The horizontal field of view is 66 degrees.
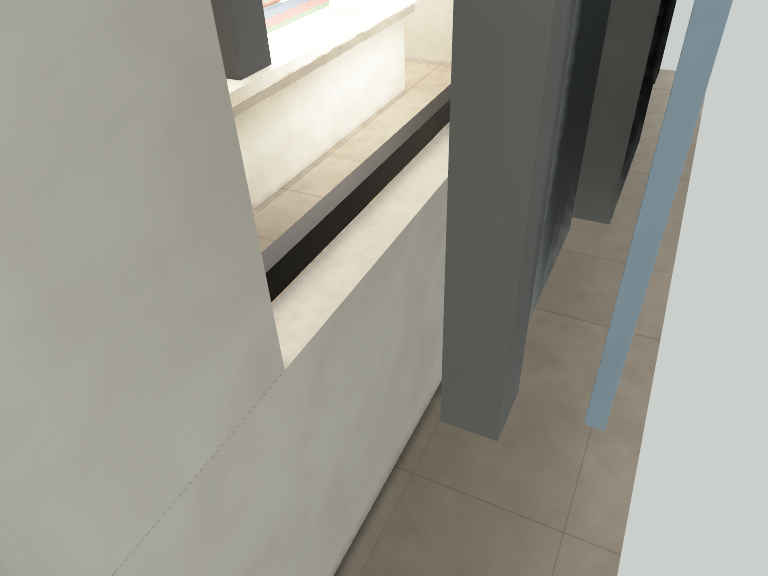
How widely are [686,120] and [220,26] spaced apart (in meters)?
2.651

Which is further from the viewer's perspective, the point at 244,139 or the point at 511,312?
the point at 244,139

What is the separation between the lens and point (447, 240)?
3.014 ft

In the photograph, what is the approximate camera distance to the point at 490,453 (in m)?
2.430

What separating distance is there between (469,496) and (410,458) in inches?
11.21

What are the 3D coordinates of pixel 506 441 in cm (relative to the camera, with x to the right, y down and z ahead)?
(51.2, 64.2, 247.4)

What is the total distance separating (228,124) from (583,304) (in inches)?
100.50

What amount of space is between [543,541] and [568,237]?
6.703ft

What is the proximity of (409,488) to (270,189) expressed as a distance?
8.407ft

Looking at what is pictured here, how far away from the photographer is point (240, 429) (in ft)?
4.174

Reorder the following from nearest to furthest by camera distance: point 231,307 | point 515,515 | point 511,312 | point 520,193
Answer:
1. point 520,193
2. point 511,312
3. point 231,307
4. point 515,515

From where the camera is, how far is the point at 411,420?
8.085 ft

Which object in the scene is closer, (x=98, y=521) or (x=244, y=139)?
(x=98, y=521)

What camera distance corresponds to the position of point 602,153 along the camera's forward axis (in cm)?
162.4

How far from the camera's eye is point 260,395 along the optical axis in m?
1.313

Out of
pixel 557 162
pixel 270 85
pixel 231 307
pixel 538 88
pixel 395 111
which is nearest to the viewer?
pixel 538 88

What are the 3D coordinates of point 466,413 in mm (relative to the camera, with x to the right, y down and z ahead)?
(158, 241, 1136)

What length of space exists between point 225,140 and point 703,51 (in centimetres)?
71.6

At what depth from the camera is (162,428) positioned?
1039mm

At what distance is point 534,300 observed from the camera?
1413 millimetres

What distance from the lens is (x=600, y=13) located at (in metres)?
1.245

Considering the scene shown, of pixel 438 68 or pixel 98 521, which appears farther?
pixel 438 68

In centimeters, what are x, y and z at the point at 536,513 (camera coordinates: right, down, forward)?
(57.0, 84.3, 221.2)
